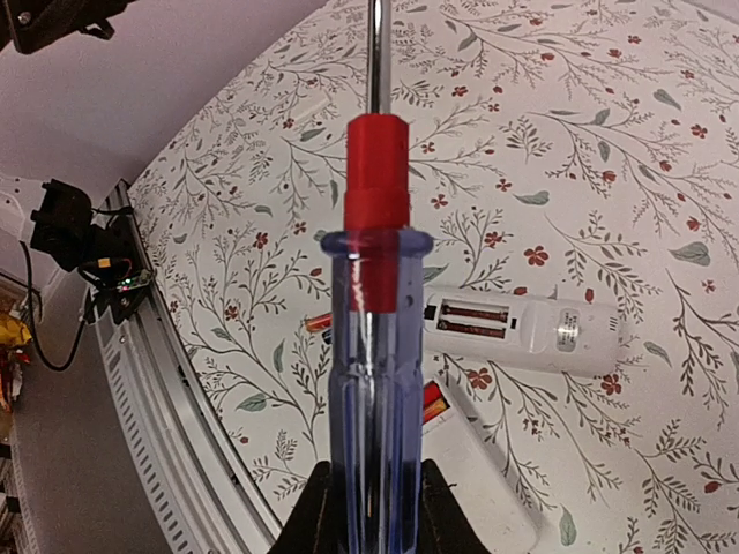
The camera sees the red-and-blue-handled screwdriver @ (373, 290) at a depth of 7.6 centimeters.
Of point (43, 179) and point (134, 502), the more distant from the viewpoint is point (43, 179).
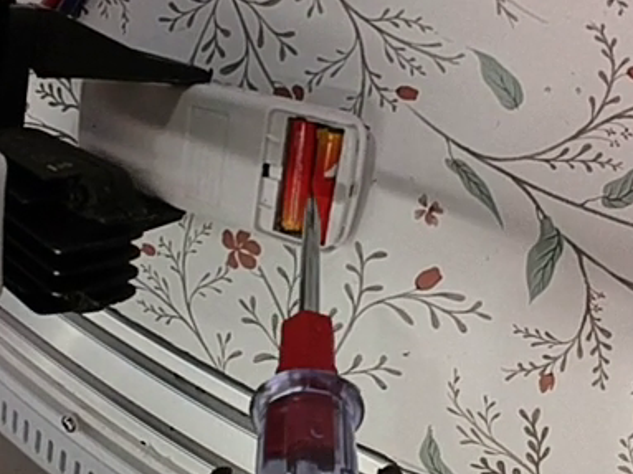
The camera sees the batteries @ (308, 175) at a depth of 20.4 centimeters.
Of the red-and-blue screwdriver @ (304, 453) and point (493, 377), the more distant from the viewpoint is point (493, 377).
